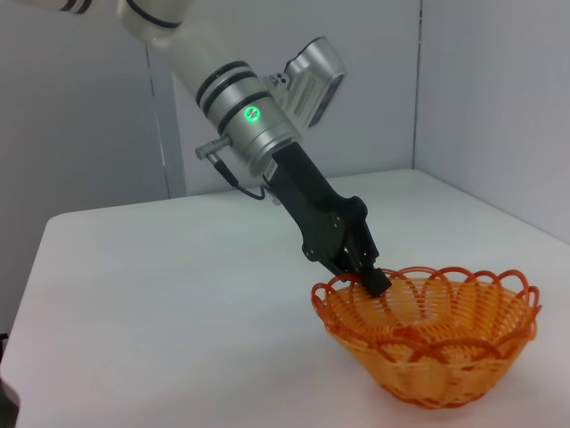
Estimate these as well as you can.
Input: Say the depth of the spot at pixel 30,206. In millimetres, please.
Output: 1060 millimetres.
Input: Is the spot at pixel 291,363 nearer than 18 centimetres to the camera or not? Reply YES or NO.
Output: NO.
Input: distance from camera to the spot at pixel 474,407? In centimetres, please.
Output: 37.6 centimetres.
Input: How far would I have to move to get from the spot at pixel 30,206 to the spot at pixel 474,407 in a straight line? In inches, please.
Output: 37.1 inches.
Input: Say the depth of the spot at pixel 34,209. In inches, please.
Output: 41.9 inches.
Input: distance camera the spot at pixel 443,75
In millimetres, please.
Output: 819 millimetres.
